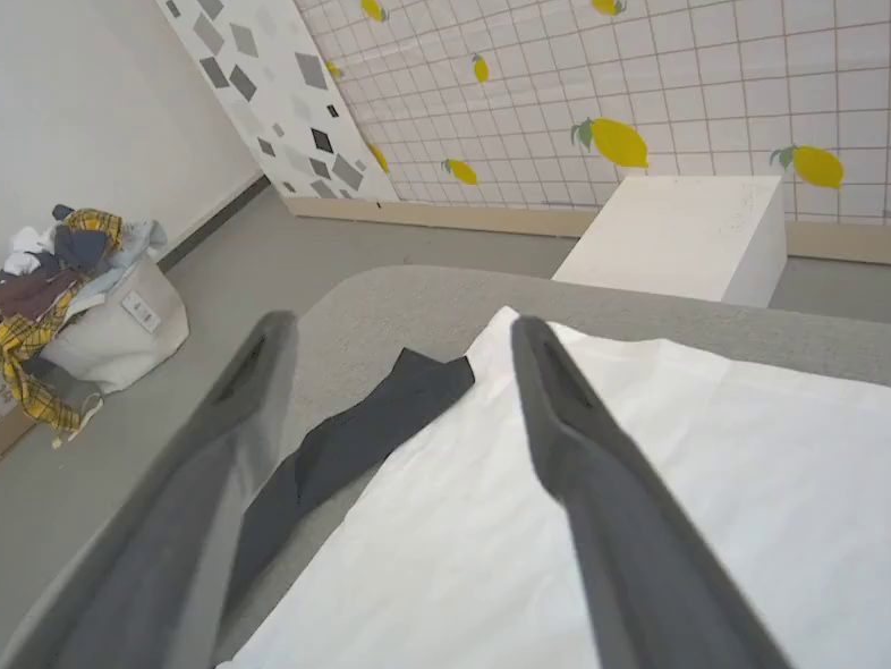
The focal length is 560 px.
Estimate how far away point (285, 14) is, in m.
1.16
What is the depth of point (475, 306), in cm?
47.0
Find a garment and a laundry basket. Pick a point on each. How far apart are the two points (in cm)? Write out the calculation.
Garment: pixel (353, 440), depth ≈ 39.3 cm
Laundry basket: pixel (120, 338), depth ≈ 140.1 cm
Gap across the image ≈ 64.5 cm
Depth gap = 140.1 - 39.3 = 100.8 cm
Straight-line distance = √(gap across the image² + depth gap²) = √(64.5² + 100.8²) = 119.7 cm
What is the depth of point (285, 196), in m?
1.79
